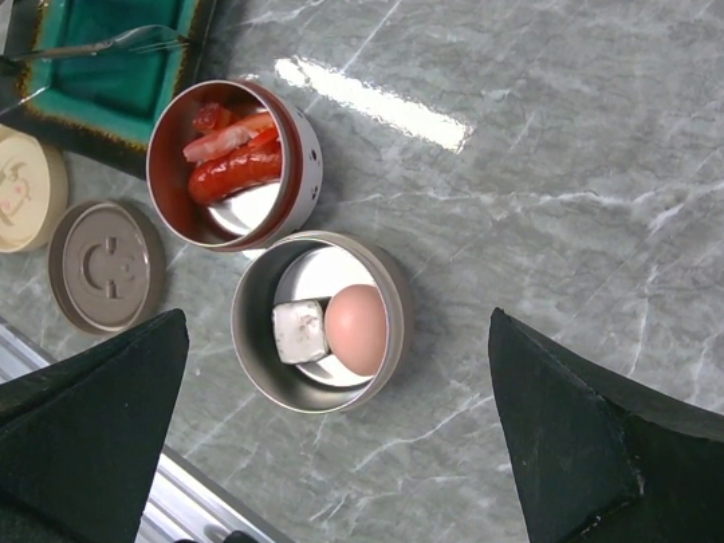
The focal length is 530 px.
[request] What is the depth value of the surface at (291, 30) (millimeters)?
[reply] That's 378mm.
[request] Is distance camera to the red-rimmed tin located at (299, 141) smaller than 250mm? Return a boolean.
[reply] false
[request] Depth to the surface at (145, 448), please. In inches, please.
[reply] It's 4.8in away.
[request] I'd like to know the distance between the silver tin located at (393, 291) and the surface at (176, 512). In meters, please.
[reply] Just about 0.286m.
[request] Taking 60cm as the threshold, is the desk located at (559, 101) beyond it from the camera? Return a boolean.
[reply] false
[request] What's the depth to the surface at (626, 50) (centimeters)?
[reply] 30.4cm from the camera.
